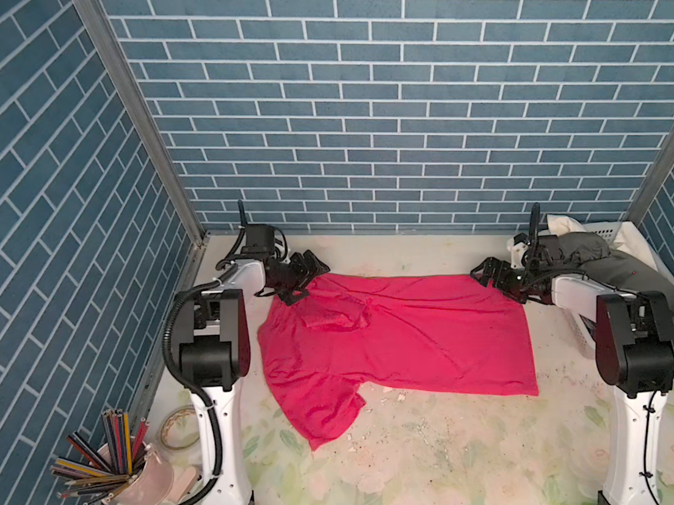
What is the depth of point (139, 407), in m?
0.975
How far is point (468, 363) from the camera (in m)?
0.988
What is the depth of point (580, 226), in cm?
109.3
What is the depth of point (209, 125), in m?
1.019
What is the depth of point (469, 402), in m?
0.932
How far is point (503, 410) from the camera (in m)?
0.919
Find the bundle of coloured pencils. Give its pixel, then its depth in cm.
(124, 454), 76.1 cm
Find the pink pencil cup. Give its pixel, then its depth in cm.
(150, 488), 79.2 cm
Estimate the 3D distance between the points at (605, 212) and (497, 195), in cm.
31.8
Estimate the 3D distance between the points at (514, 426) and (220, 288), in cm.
61.8
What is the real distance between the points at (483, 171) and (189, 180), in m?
0.736
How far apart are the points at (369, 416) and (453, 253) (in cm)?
50.4
